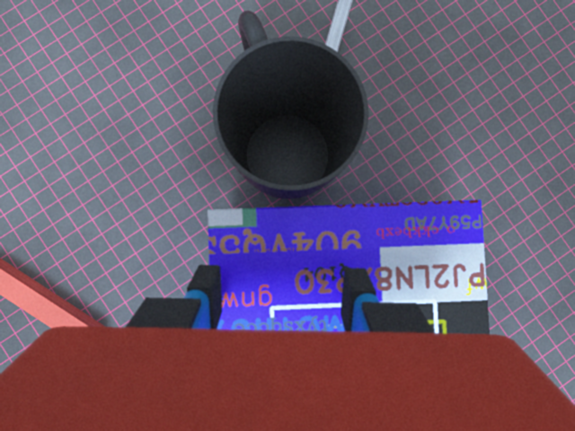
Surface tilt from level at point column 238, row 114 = 88°
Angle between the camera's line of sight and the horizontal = 87°
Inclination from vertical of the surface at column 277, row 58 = 1°
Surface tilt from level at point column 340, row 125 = 87°
